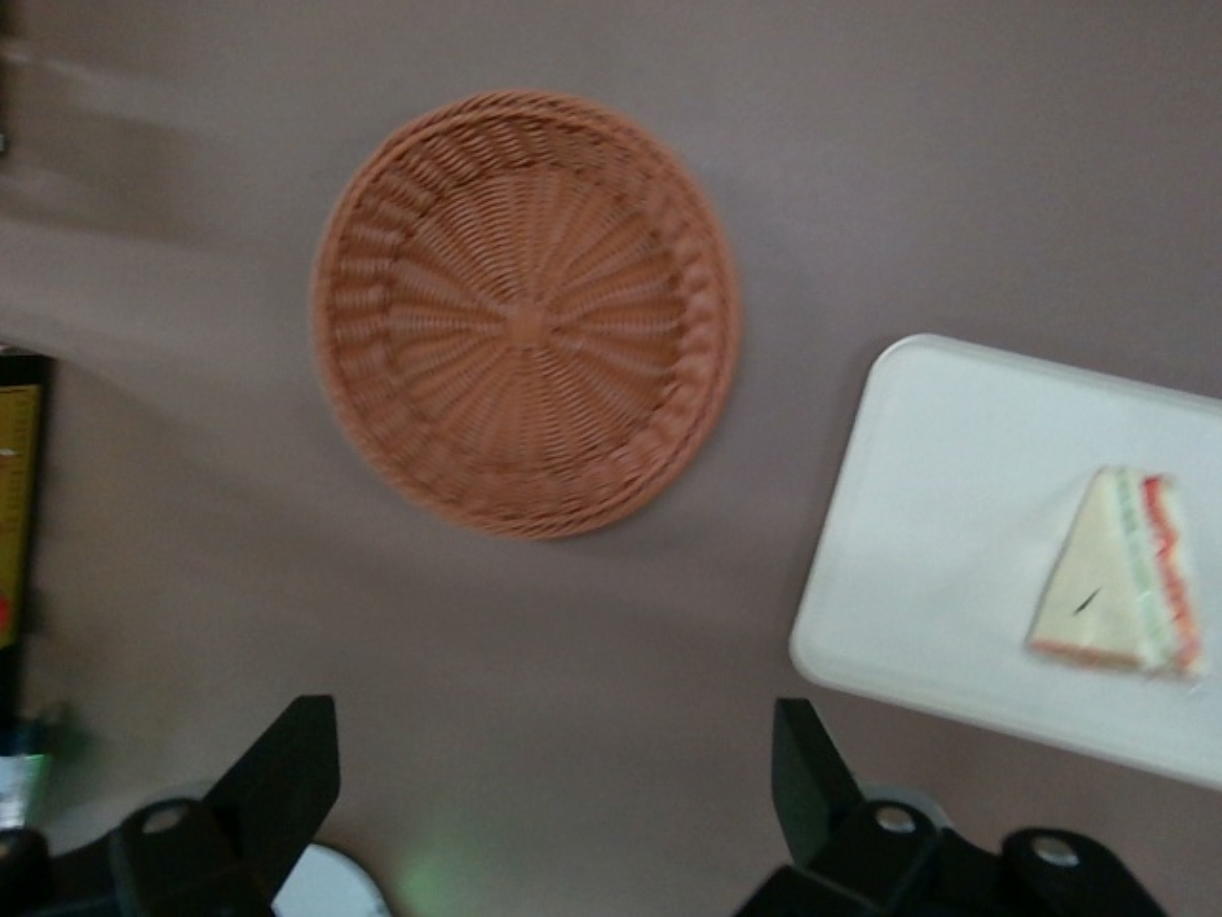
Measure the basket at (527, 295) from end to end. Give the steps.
Actual size ≈ 29.1 cm
Edge pixels: (526, 92), (526, 537)
Apparent size = 537 − 92 = 445 px
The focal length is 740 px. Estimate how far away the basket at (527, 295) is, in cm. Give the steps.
Depth = focal length × actual size / apparent size = 740 × 29.1 / 445 = 48.4 cm
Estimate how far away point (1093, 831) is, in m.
0.565
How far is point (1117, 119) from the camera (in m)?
0.478
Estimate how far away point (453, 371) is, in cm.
54.8
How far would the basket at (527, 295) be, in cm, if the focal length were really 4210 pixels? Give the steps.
Depth = focal length × actual size / apparent size = 4210 × 29.1 / 445 = 275.3 cm
